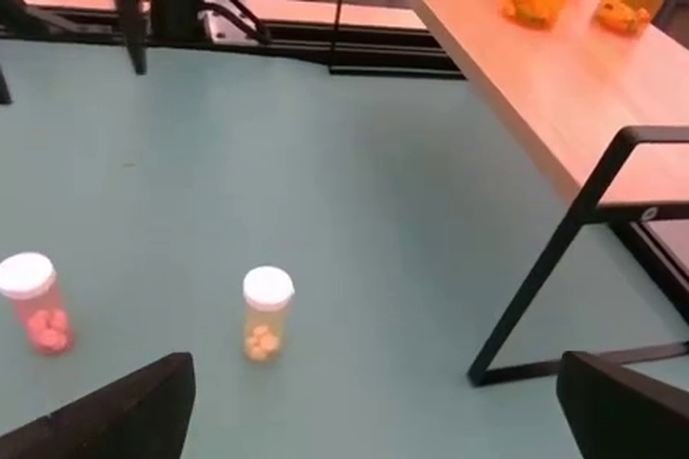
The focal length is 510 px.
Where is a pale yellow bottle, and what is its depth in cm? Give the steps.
Location: (265, 310)
Opposite edges: (246, 313), (285, 313)
Span in the image = 285 − 246 = 39 px
Real span ≈ 2.2 cm
Distance = focal length × real span / span in the image = 510 × 2.2 / 39 = 28.8 cm
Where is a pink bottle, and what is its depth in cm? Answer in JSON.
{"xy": [32, 306], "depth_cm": 25.4}
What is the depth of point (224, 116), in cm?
46.7
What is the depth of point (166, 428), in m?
0.092
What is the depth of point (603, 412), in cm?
9.0
